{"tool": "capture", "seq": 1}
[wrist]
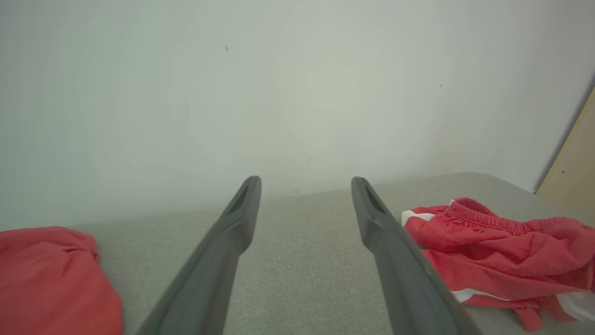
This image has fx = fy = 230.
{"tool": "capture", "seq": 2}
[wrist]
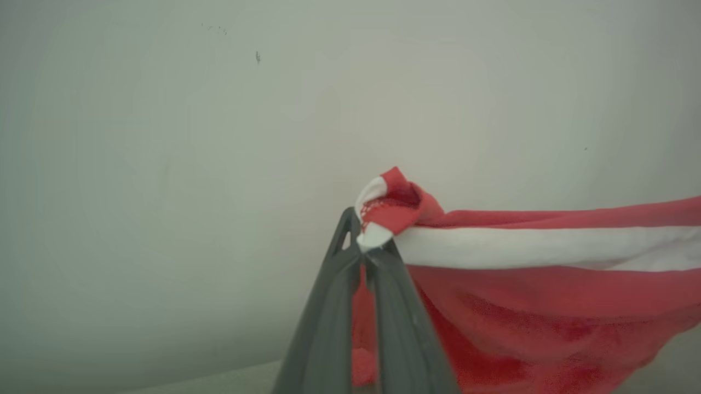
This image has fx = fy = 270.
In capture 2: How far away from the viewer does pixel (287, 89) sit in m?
0.270 m
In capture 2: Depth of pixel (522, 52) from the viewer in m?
0.356 m
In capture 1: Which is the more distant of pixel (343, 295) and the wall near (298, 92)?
the wall near (298, 92)
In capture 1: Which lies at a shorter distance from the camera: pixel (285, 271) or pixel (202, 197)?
pixel (285, 271)
